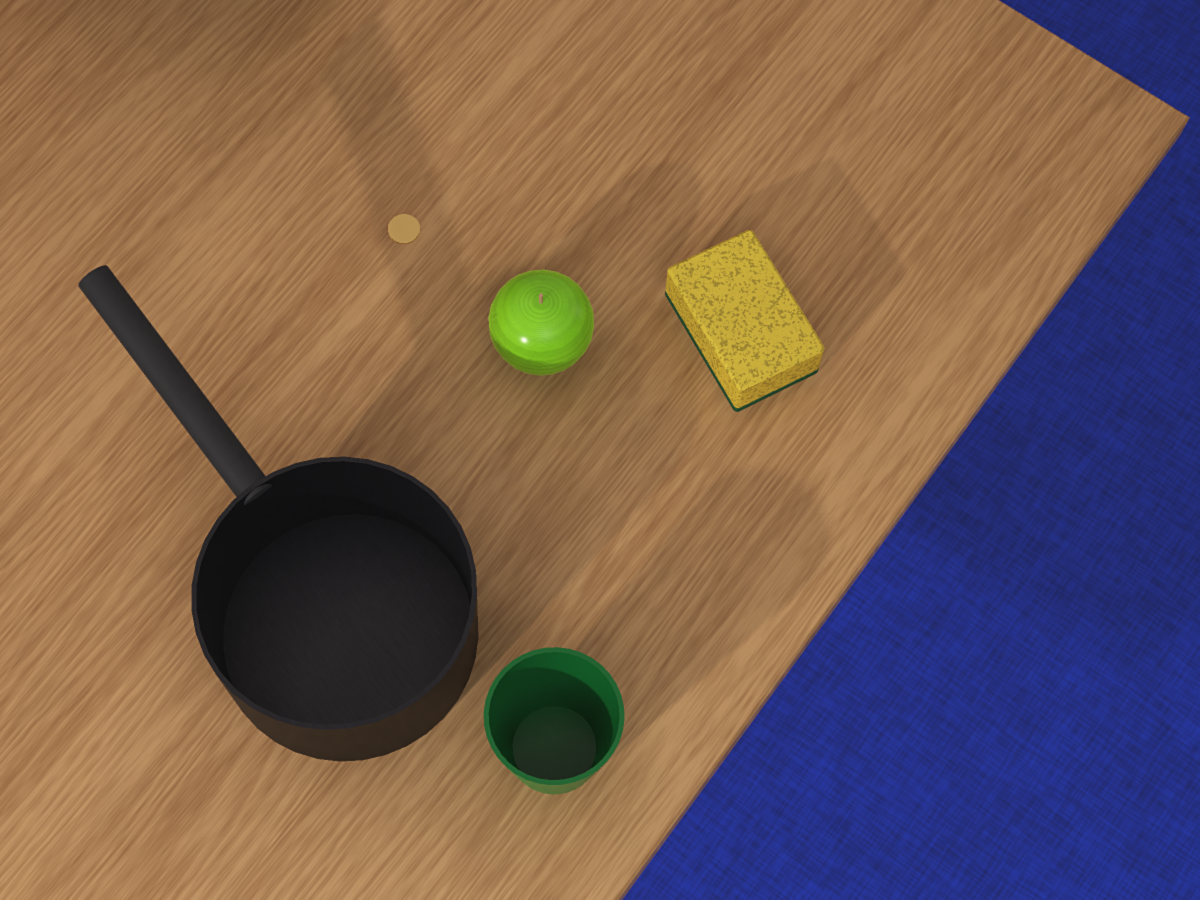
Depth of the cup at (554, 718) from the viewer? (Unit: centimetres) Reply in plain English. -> It's roughly 133 centimetres from the lens.
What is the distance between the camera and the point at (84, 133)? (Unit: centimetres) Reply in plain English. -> It's roughly 148 centimetres from the lens.
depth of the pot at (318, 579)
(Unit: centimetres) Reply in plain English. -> 136 centimetres or so.
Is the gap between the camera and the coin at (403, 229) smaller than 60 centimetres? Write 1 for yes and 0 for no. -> 0
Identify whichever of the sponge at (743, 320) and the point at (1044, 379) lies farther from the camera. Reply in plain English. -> The point at (1044, 379) lies farther out.
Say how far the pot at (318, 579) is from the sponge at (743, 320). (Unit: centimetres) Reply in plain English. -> Approximately 32 centimetres.
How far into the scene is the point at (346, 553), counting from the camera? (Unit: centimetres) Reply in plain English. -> It's 137 centimetres away.
